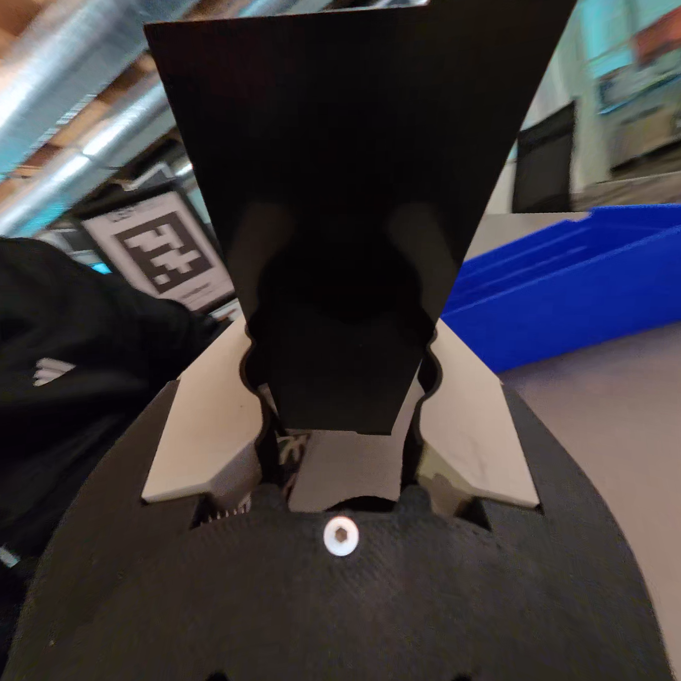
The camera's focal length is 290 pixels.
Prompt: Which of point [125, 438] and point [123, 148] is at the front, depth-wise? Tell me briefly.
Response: Point [125, 438] is closest.

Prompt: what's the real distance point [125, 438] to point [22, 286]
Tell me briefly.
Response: Just about 14.6 in.

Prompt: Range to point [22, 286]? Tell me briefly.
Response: Roughly 11.8 in.

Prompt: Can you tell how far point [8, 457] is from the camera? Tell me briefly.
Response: Depth: 9.0 in.

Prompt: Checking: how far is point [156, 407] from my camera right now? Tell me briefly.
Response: The camera is 3.1 in from point [156, 407].

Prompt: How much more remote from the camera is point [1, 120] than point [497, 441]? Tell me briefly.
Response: Point [1, 120] is 85.0 in farther back.

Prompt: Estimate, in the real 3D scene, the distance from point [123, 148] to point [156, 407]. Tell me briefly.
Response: Around 169.9 in.

